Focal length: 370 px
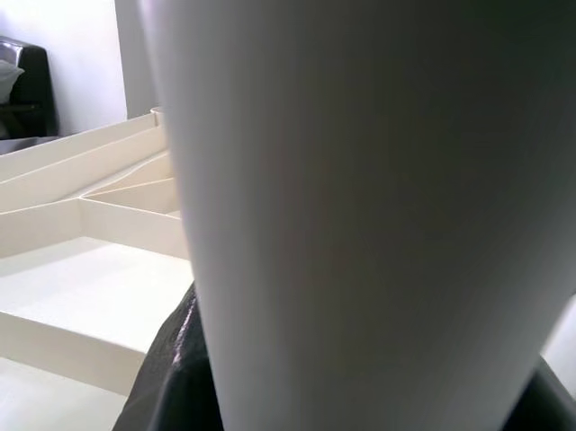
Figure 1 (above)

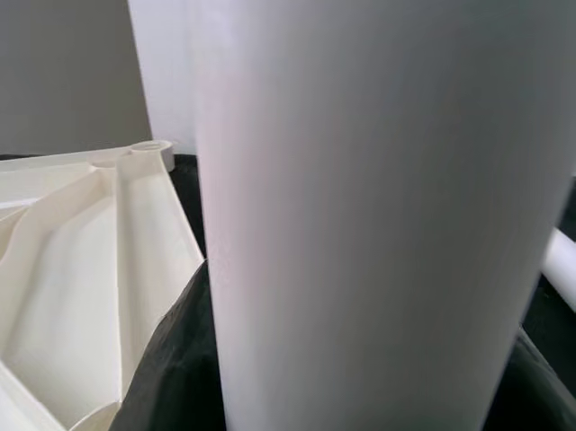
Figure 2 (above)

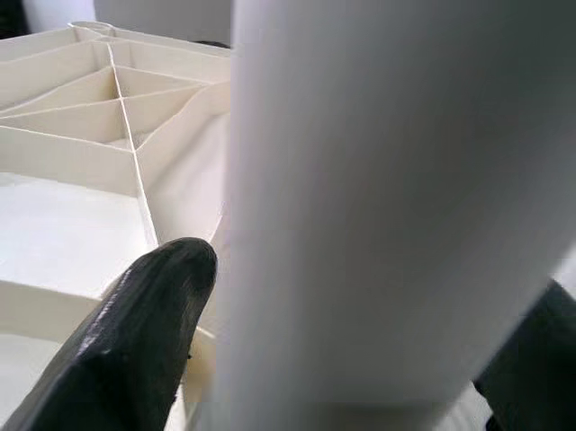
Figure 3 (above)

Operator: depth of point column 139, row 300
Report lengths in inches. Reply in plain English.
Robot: 2.5 inches or so.
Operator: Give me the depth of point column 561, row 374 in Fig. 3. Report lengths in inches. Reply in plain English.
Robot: Looks like 2.5 inches.
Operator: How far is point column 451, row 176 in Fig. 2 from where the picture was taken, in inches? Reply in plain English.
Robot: 1.7 inches from the camera.
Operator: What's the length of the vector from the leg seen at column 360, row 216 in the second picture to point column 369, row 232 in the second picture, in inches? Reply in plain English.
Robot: ~0.1 inches
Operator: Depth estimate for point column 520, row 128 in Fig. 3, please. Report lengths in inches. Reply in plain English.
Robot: I'd estimate 1.7 inches.
